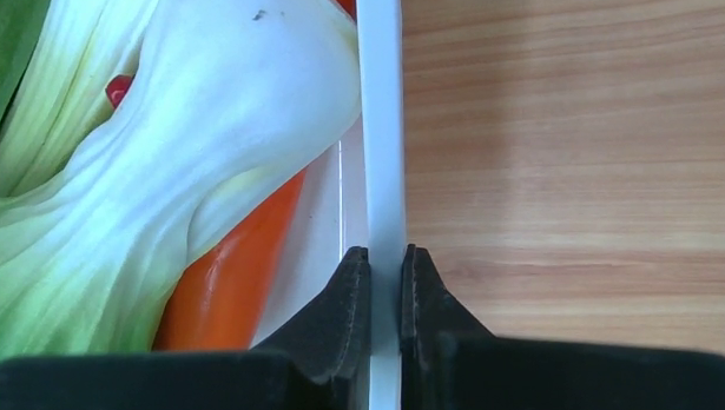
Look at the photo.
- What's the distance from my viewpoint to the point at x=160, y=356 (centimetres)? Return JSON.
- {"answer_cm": 3.5}
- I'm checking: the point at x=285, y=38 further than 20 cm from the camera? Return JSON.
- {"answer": false}
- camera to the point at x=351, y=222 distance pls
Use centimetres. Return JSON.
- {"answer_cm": 19.9}
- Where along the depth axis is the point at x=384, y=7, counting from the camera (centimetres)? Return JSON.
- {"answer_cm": 10.3}
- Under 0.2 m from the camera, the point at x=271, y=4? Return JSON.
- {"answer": true}
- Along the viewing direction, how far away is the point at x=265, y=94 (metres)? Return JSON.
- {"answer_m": 0.129}
